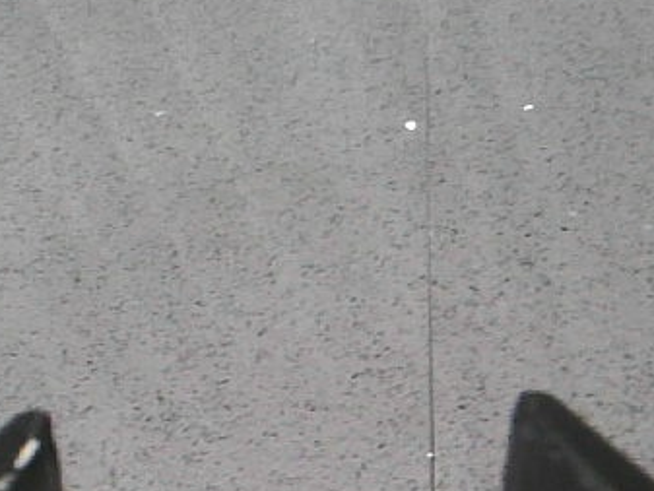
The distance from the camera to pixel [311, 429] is 0.395 m.
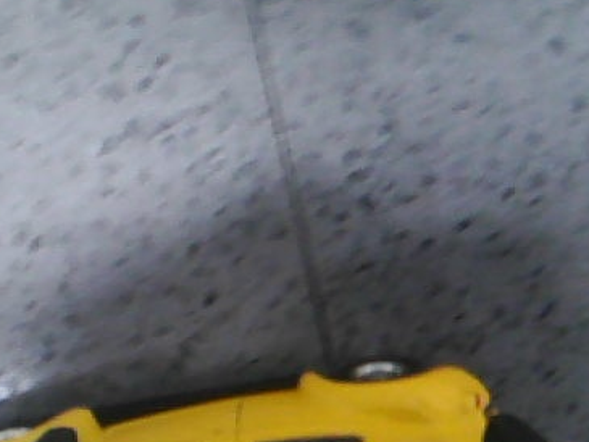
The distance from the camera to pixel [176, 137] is 0.149 m.
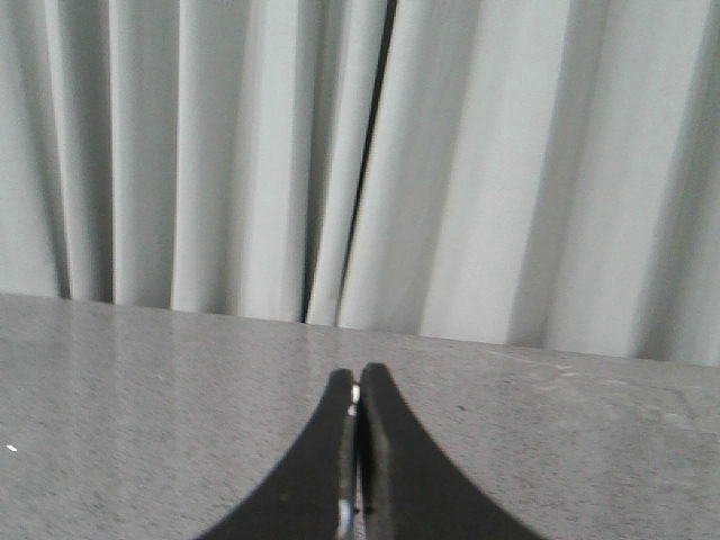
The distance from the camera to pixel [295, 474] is 0.075 m.
